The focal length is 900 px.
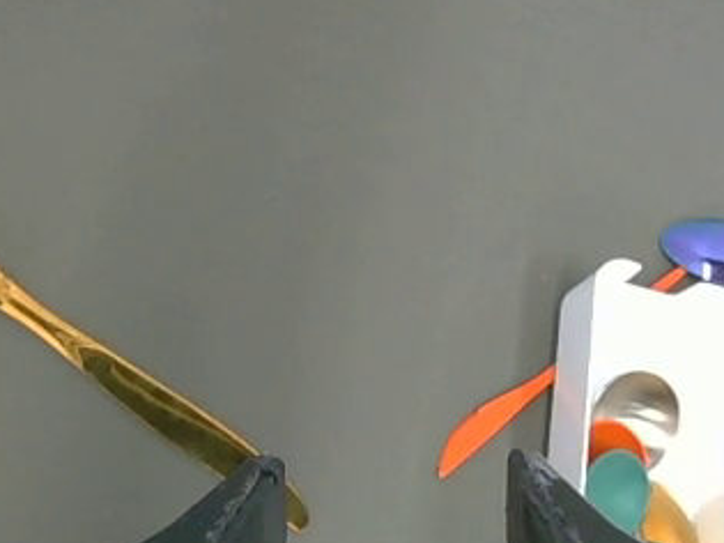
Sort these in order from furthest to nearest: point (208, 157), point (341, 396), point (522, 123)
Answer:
point (522, 123), point (208, 157), point (341, 396)

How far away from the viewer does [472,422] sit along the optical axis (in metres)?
0.423

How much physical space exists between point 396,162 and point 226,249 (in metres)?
0.103

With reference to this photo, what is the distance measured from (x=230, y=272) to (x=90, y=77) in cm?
11.8

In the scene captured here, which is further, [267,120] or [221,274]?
[267,120]

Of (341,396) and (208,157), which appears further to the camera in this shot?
(208,157)

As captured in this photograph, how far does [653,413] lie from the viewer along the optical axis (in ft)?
1.368

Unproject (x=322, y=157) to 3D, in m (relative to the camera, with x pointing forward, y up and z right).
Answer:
(0.459, 0.056, -0.019)

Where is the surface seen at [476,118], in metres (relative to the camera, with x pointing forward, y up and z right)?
(0.494, 0.082, 0.062)

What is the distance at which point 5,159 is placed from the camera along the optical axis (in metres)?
0.416

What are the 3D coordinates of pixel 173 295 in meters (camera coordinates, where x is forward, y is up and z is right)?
(0.411, -0.012, -0.085)

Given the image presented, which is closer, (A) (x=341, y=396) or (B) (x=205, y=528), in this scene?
(B) (x=205, y=528)

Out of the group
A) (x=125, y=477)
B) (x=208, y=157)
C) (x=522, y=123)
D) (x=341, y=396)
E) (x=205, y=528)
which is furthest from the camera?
(x=522, y=123)

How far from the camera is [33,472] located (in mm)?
365

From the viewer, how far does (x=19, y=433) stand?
37.0 centimetres

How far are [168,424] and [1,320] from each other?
0.274 ft

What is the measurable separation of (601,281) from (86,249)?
0.781 feet

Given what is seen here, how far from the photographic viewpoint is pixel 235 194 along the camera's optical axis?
43.9 cm

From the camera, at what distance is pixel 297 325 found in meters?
0.421

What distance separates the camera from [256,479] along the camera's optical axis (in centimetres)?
12.7

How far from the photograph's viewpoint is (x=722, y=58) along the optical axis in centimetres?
56.3

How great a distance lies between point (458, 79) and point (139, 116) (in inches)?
6.81

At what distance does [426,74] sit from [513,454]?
0.366 metres
